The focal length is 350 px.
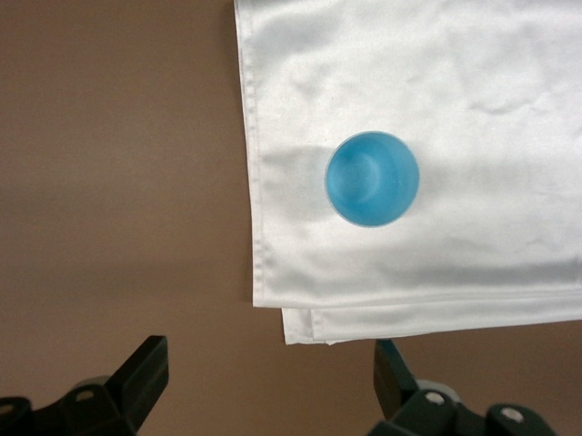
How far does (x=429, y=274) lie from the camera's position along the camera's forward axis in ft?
1.206

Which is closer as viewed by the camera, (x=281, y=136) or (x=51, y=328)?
(x=281, y=136)

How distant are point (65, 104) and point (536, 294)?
0.524 m

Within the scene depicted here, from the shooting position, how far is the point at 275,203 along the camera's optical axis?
1.189 ft

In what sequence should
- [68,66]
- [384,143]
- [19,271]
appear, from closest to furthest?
[384,143]
[68,66]
[19,271]

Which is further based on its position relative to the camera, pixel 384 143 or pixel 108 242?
pixel 108 242

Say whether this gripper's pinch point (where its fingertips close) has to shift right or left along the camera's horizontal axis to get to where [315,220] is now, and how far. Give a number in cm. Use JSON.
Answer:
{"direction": "right", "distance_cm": 3.2}

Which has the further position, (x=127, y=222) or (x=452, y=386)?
(x=452, y=386)

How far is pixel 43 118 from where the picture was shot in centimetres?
35.1

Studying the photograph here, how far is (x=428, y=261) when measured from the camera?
36.7 centimetres

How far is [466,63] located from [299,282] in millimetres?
274

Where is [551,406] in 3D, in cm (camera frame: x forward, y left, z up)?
(40.0, -29.4, -21.1)

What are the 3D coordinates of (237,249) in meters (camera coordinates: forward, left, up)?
(0.372, 0.059, -0.029)

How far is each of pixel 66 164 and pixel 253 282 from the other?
22.6 centimetres

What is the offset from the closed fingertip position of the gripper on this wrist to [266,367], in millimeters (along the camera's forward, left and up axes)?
(226, 20, -100)

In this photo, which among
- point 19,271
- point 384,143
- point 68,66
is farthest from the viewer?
point 19,271

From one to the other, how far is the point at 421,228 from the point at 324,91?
0.171 metres

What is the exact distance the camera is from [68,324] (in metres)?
0.382

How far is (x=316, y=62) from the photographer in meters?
0.339

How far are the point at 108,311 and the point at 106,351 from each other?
4.7 cm

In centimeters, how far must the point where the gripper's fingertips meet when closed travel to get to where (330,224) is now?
21.4

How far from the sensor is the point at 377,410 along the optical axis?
15.70 inches

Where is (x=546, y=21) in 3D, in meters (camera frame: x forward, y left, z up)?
(0.338, -0.244, 0.193)

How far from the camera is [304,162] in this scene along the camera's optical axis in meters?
0.356

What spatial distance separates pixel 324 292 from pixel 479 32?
0.298m

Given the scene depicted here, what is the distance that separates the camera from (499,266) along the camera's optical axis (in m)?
0.367

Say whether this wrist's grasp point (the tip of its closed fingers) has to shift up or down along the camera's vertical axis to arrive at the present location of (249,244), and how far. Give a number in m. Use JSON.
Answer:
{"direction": "up", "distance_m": 0.038}
